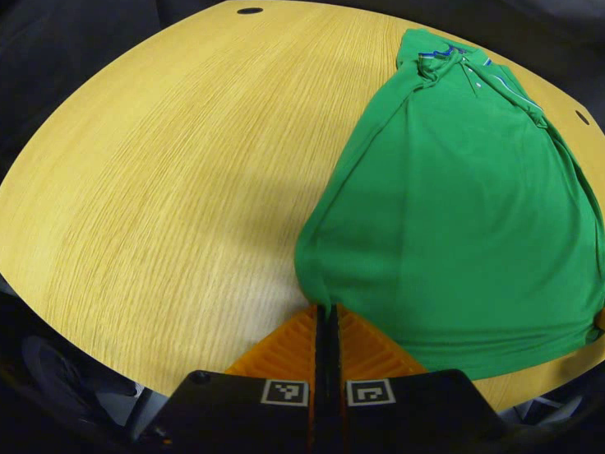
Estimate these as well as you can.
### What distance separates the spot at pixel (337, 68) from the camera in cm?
23.7 cm

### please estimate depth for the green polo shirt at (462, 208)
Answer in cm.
16.7 cm

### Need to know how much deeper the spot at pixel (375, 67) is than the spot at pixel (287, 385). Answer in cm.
17.2 cm

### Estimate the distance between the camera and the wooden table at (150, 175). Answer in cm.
17.3 cm

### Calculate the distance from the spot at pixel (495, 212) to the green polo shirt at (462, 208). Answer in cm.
3.4 cm

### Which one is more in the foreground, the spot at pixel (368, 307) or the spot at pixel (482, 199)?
The spot at pixel (368, 307)

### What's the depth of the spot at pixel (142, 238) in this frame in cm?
15.4 cm

